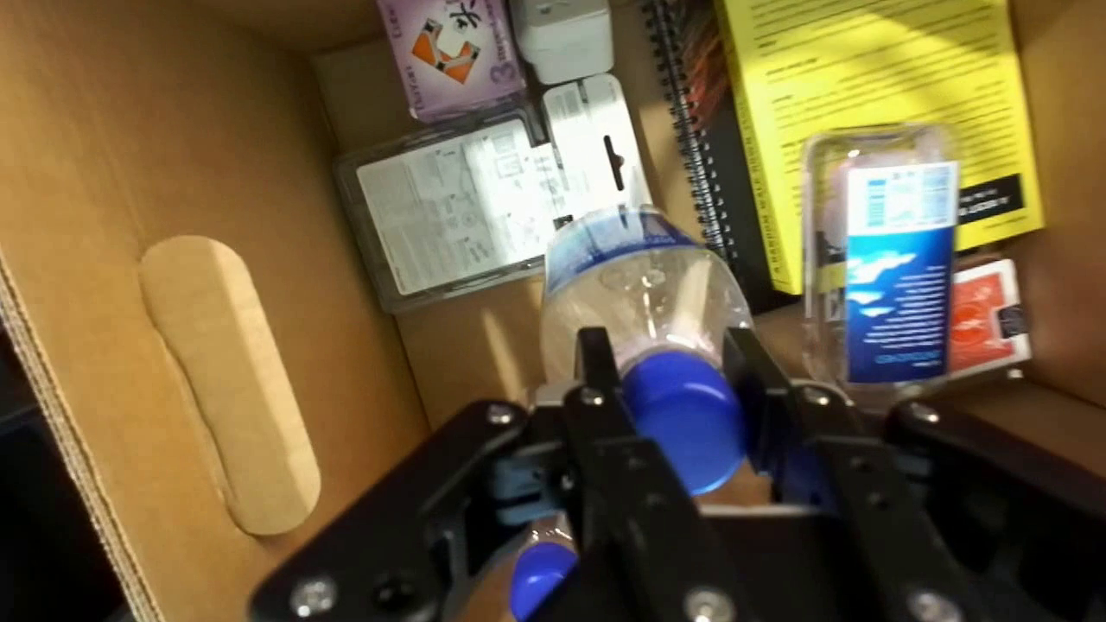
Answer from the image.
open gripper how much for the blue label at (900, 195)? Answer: roughly 4.9 cm
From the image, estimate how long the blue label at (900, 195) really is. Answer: roughly 10.3 cm
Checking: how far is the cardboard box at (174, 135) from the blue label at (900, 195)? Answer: roughly 29.9 cm
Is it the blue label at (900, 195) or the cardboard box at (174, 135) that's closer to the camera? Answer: the cardboard box
